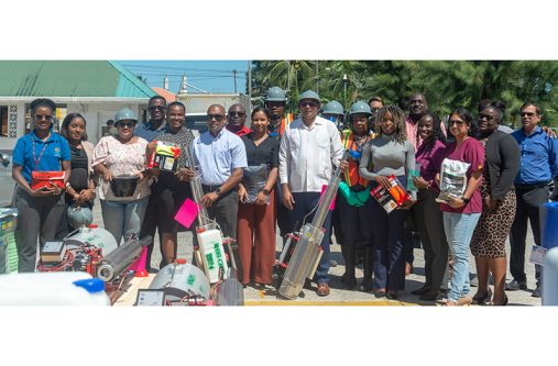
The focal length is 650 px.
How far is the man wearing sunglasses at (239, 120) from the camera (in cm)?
656.6
